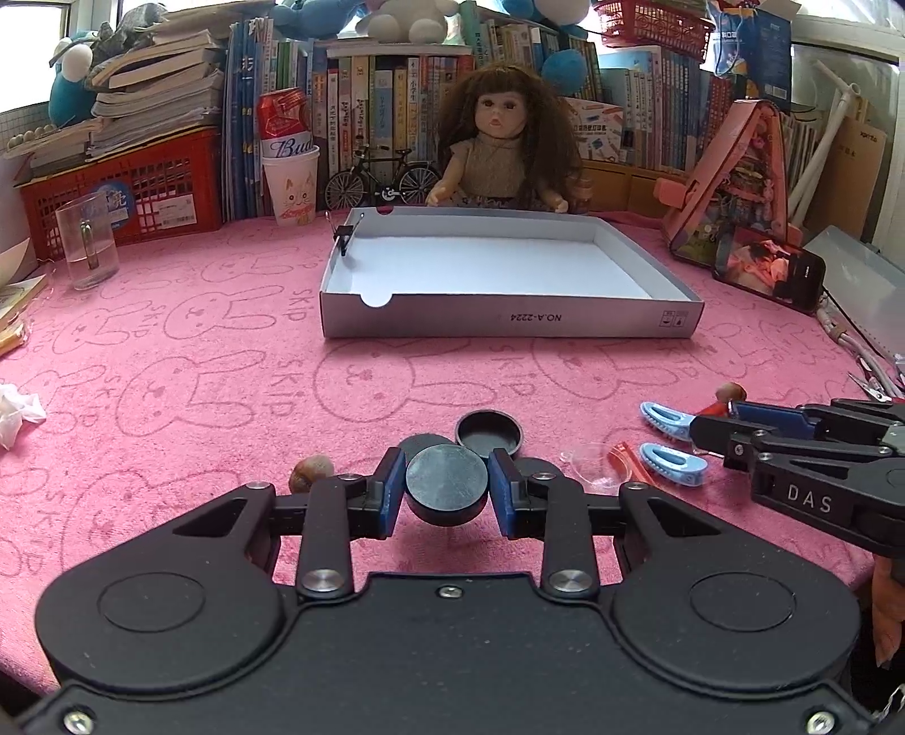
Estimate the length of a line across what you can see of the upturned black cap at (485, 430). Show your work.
Actual size: about 3.4 cm
Opposite edges: (463, 417), (519, 450)
Size in the image = sqrt((519 - 463)^2 + (450 - 417)^2) = 65 px
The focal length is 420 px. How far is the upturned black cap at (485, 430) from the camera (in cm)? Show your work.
Distance = focal length * actual size / size in the image = 420 * 3.4 / 65 = 22.0 cm
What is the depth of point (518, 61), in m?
0.550
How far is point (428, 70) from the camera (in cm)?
51.9
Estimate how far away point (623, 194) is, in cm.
62.8
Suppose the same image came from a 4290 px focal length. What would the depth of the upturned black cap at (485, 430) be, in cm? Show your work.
Distance = focal length * actual size / size in the image = 4290 * 3.4 / 65 = 224.4 cm
